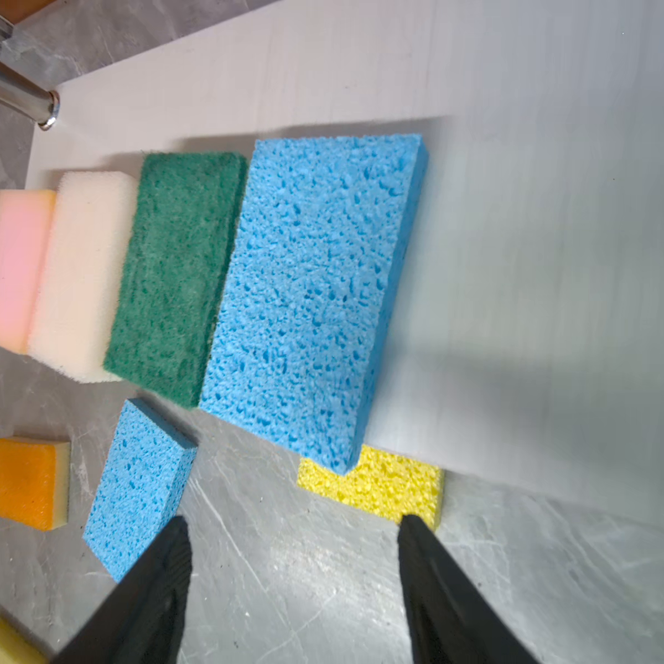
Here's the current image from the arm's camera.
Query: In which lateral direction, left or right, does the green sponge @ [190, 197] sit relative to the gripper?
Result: left
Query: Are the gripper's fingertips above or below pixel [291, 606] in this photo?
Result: above
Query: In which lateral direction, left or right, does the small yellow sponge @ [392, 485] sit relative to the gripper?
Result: right
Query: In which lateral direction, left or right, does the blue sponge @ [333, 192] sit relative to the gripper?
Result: right
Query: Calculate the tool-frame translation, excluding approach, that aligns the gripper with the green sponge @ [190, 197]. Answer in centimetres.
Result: left by 4.9 / up by 5.6
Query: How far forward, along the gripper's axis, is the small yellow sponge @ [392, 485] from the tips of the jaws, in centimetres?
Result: 7.3
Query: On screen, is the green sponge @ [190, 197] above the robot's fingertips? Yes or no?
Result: yes
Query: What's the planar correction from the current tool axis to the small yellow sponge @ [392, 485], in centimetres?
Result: right by 5.3 / down by 6.9
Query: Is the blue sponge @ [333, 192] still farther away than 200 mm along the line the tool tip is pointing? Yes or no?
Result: no
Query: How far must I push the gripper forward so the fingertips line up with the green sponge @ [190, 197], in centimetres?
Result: 13.0
